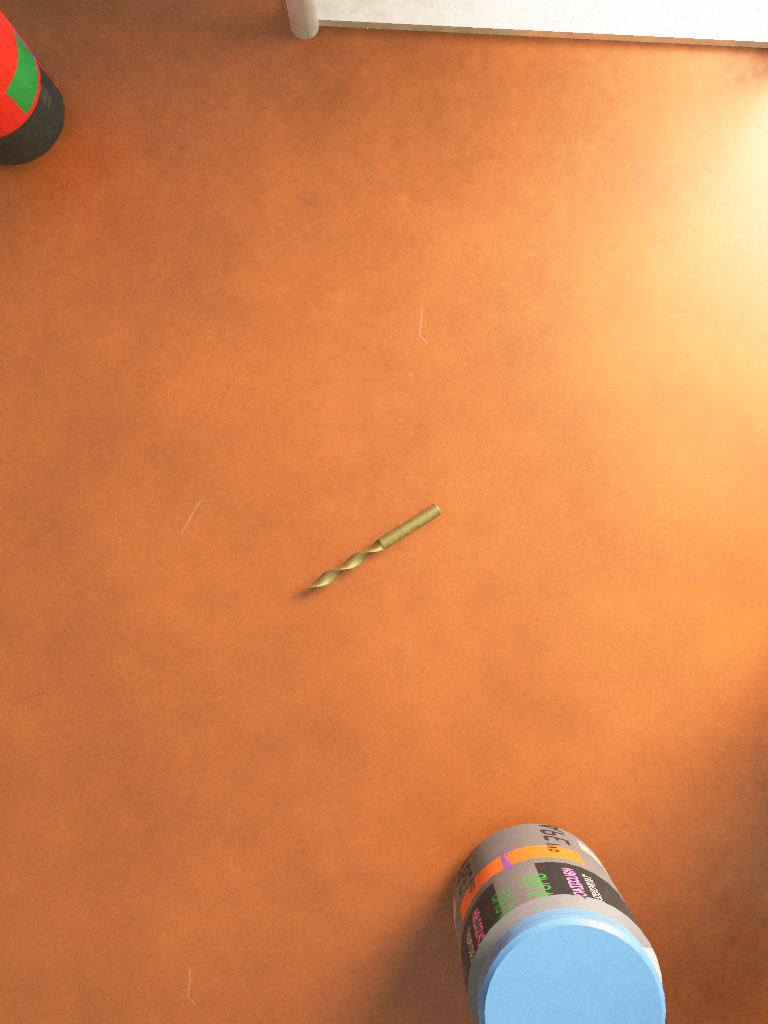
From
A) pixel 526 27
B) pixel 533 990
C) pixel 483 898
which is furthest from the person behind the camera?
pixel 526 27

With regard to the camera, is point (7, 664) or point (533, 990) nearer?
point (533, 990)

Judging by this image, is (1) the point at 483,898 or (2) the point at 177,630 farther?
(2) the point at 177,630

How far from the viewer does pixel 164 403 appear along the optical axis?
0.574m

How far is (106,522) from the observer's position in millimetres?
574

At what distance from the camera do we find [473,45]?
57.3 cm

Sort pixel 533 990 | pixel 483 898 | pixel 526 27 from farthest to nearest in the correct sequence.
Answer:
1. pixel 526 27
2. pixel 483 898
3. pixel 533 990

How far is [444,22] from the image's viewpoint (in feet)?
1.855

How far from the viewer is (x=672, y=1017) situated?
1.886 feet

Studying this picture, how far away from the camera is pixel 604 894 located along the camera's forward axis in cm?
47.8

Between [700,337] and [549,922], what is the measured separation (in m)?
0.294

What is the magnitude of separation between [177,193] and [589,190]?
0.207 metres

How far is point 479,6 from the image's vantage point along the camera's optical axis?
565mm

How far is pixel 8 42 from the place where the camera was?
0.484 meters

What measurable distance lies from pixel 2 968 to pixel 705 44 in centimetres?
58.3

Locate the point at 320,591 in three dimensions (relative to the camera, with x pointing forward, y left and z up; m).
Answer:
(0.574, 0.032, -0.040)

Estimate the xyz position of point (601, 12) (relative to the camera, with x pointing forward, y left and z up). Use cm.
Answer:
(56.5, -10.8, 24.7)

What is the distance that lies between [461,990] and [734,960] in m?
0.138

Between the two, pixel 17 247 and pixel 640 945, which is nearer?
pixel 640 945

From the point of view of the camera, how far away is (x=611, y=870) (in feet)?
1.885

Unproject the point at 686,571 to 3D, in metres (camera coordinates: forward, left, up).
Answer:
(0.574, -0.152, -0.030)

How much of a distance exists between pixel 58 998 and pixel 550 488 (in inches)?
14.03

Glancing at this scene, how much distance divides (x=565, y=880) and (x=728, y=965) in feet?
0.499
